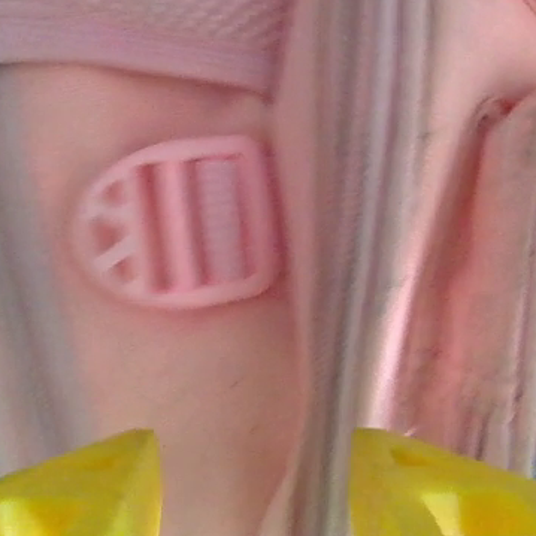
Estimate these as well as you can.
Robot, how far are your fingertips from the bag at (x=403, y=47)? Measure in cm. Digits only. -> 8.6
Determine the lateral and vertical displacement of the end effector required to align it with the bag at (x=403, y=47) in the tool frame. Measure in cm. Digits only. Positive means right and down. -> (3.1, -5.6)
